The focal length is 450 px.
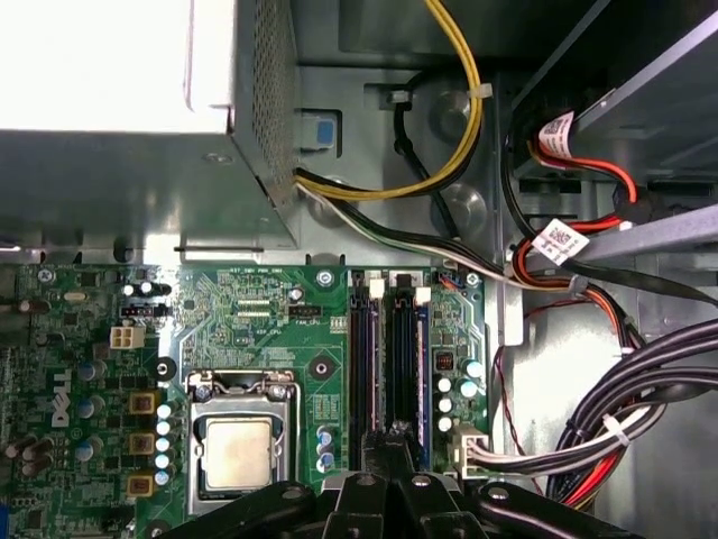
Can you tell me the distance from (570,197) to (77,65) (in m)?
0.22

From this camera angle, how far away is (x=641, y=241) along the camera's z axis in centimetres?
12.4

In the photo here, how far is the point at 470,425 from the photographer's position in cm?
20.3

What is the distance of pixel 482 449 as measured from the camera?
0.614 feet

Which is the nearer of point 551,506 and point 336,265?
point 551,506

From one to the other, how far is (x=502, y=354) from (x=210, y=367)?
145 mm

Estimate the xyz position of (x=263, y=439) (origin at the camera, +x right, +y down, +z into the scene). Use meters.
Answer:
(-0.043, 0.075, 0.203)

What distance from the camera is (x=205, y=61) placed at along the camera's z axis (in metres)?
0.08

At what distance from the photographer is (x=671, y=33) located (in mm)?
122

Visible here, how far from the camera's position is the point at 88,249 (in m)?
0.22

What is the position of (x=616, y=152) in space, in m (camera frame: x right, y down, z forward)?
(0.112, -0.053, 0.191)

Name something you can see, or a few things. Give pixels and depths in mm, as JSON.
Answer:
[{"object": "long black memory sockets", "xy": [362, 361], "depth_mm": 210}, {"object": "dark ram stick", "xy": [404, 361], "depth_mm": 206}, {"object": "processor socket", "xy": [238, 450], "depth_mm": 202}, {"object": "green motherboard", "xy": [258, 302], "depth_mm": 214}]

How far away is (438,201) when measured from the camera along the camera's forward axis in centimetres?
23.0

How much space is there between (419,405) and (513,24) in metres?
0.18

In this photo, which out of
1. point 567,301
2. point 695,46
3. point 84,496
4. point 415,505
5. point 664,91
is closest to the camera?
point 415,505

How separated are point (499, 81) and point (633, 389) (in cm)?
16.3

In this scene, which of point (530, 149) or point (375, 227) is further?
point (375, 227)

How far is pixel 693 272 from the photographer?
0.18 meters
